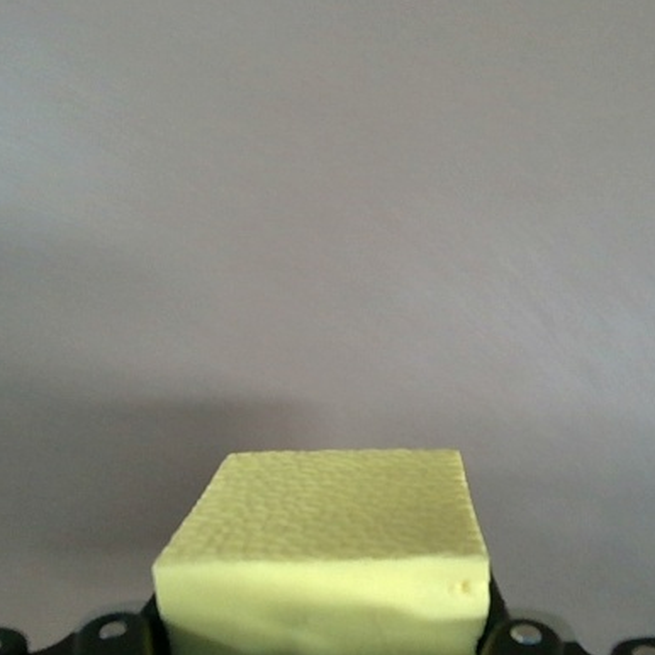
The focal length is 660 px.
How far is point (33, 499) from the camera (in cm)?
24.1
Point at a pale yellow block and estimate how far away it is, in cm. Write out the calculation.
Pixel: (323, 581)
Endpoints: (158, 596), (487, 596)
Apparent size = 487 − 158 = 329 px
Physical size ≈ 5.8 cm
Distance from the camera = focal length × physical size ÷ apparent size = 660 × 5.8 ÷ 329 = 11.6 cm
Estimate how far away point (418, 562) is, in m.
0.113
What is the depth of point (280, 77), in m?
0.241
